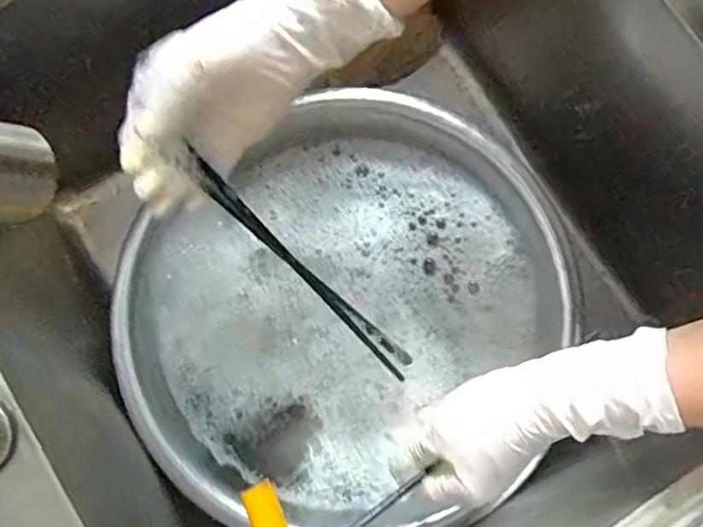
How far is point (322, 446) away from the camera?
1.795 ft

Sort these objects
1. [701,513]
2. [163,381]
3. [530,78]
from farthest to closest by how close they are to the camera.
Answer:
[530,78] > [163,381] > [701,513]

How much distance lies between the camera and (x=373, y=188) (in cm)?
58.3

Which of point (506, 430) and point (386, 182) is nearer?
point (506, 430)

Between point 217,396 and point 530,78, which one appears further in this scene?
point 530,78

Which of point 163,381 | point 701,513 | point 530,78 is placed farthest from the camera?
point 530,78

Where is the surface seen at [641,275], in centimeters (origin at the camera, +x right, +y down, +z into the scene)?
(27.9, 1.2, 59.7)

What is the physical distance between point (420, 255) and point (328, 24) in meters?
0.260

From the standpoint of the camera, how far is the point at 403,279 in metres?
0.569

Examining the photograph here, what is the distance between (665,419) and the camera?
31.6 cm

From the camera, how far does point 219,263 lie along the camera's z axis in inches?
22.04

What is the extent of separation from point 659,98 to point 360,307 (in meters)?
0.343

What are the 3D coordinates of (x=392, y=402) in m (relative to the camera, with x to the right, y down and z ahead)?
(0.036, 0.122, 0.549)

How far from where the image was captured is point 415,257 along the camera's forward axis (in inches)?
22.51

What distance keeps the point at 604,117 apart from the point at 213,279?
40.5 cm

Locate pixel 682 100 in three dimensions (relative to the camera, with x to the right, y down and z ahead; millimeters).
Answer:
(308, -152, 577)

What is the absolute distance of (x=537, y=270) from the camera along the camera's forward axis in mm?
561

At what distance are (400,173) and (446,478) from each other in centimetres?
29.6

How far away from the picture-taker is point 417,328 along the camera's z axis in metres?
0.562

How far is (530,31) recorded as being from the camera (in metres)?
0.604

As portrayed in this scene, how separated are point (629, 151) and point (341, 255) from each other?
0.978ft

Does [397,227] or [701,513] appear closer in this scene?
[701,513]

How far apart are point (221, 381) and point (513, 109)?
0.388 m
